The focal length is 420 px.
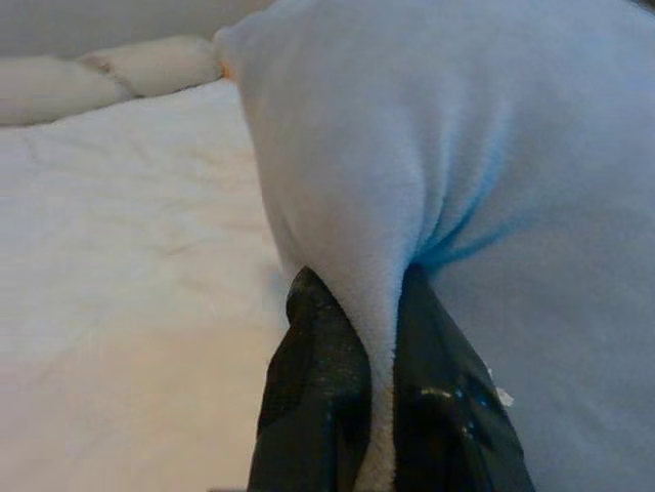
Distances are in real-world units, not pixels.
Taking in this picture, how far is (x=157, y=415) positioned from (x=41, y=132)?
840 mm

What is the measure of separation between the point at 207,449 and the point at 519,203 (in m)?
0.300

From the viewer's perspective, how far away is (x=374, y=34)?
0.122 m

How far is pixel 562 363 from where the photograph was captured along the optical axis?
85 millimetres

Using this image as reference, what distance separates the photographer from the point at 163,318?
0.423 m

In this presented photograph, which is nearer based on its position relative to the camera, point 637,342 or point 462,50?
point 637,342

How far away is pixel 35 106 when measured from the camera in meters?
0.891

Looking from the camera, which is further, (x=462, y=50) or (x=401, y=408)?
(x=462, y=50)

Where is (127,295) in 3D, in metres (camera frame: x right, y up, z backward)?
(-0.225, -0.052, -0.456)

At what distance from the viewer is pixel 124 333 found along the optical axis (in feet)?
1.349

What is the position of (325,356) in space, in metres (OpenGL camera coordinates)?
(-0.001, -0.016, -0.063)

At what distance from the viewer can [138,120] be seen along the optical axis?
906mm

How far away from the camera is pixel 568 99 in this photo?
4.07 inches

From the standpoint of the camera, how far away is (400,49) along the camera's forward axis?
0.113m

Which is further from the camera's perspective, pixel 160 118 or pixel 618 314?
pixel 160 118

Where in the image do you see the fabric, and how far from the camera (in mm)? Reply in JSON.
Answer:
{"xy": [379, 338], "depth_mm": 65}

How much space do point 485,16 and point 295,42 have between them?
75 mm

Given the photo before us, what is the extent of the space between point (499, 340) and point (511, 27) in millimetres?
87
